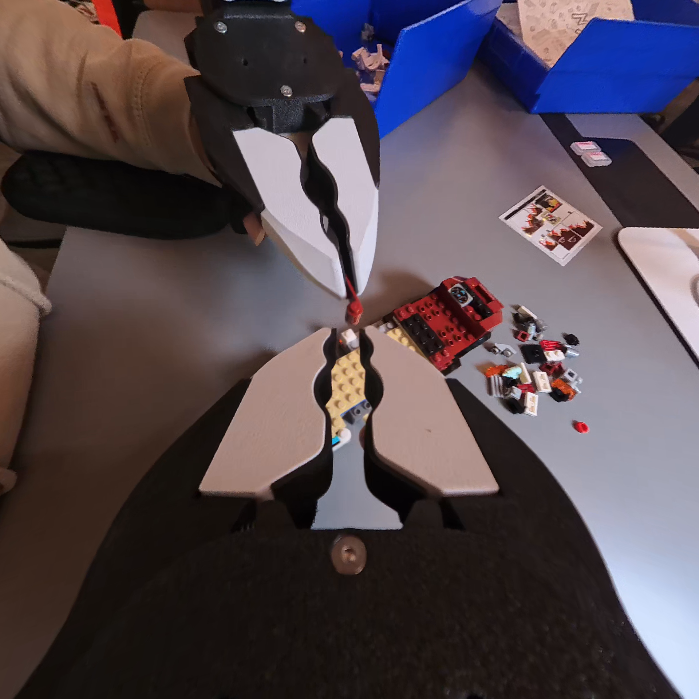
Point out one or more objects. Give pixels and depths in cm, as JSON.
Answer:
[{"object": "printed sticker sheet", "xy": [550, 225], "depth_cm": 32.3}, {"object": "dark red brick assembly", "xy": [450, 321], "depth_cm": 21.6}, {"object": "tan studded plate", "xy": [350, 382], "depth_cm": 19.2}, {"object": "grey table", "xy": [473, 189], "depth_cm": 33.4}]

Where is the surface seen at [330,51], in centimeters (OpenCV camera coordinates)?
(-1.0, -15.7, 15.4)

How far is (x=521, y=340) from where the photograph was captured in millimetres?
248

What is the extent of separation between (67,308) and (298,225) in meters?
0.192

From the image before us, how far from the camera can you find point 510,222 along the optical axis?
315 millimetres

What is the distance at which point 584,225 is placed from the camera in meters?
0.330

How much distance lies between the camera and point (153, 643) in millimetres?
41

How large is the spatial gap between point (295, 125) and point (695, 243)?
1.502 ft

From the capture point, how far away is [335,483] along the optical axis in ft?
0.595

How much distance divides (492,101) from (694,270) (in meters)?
0.344

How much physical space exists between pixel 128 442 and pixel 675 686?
335 millimetres

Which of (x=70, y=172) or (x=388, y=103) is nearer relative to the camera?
(x=70, y=172)

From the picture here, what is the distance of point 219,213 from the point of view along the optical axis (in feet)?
0.832

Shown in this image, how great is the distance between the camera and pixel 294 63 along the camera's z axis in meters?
0.148

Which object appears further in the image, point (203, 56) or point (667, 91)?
point (667, 91)

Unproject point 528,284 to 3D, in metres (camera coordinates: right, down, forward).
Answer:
(0.170, -0.061, 0.278)

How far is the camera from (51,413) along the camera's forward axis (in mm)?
178

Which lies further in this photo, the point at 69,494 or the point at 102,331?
the point at 102,331
